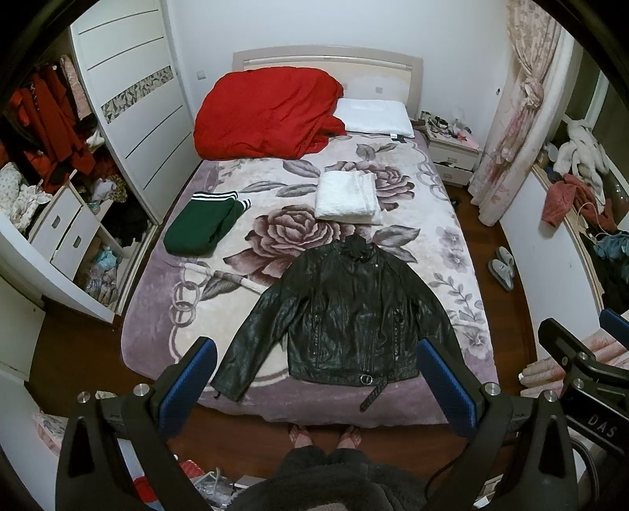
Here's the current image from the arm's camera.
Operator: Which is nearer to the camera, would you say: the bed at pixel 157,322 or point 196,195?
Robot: The bed at pixel 157,322.
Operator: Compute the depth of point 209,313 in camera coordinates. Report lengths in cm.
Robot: 76.0 centimeters.
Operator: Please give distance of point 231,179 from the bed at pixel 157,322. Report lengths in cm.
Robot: 76.0 centimeters.
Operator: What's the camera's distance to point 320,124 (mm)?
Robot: 1191 millimeters.
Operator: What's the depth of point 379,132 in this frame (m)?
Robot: 1.297 meters.
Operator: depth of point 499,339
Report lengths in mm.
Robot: 1134 millimeters.
